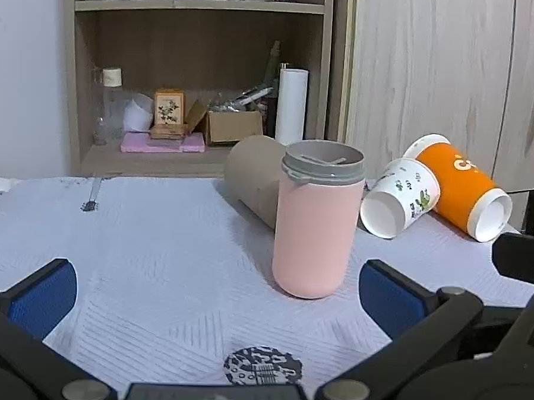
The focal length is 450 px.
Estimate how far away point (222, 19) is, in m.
1.038
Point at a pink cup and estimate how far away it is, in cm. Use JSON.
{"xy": [324, 175], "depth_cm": 29.3}
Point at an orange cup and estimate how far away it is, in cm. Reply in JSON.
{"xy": [473, 202], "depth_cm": 41.0}
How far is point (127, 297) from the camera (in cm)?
32.8
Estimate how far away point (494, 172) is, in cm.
85.5
